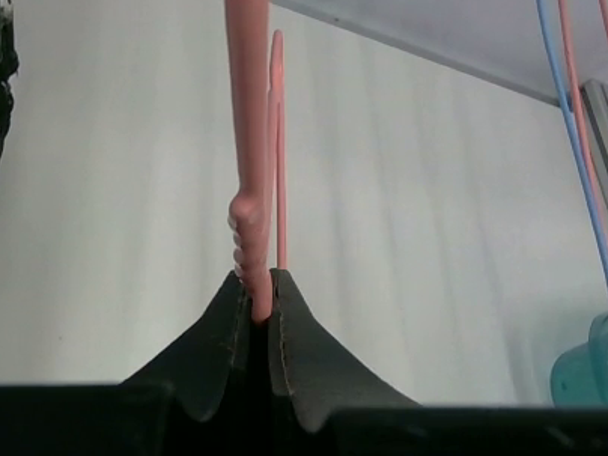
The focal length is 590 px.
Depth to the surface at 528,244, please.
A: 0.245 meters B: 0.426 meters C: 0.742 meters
C
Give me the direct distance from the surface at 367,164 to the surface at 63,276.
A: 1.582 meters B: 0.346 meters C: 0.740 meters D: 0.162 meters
B
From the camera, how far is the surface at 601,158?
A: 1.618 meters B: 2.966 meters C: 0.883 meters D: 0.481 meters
C
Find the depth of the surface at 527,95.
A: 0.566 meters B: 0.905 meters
B
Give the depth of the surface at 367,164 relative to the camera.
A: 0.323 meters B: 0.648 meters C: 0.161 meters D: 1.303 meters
B
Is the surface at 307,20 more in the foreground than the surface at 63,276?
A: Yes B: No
B
